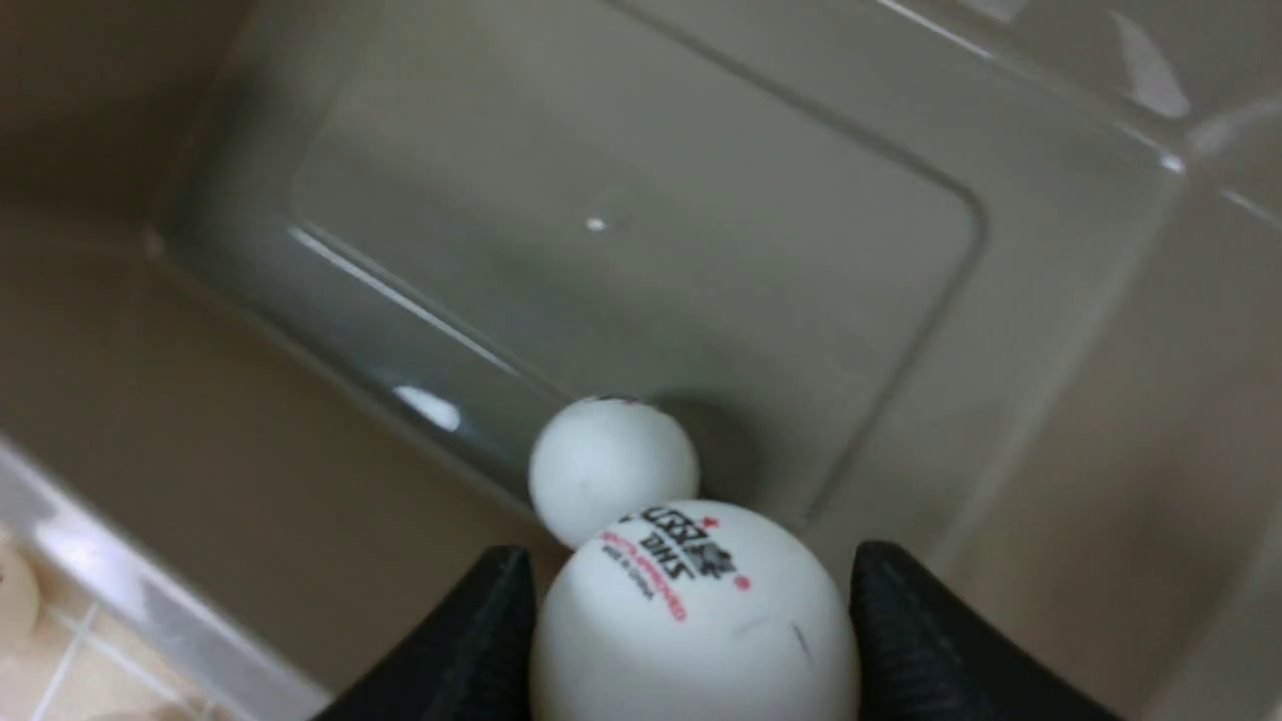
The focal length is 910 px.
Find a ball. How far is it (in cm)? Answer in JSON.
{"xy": [692, 629], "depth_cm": 9.1}
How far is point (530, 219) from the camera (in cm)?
24.7
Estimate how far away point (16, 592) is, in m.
0.26
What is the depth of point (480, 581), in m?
0.10
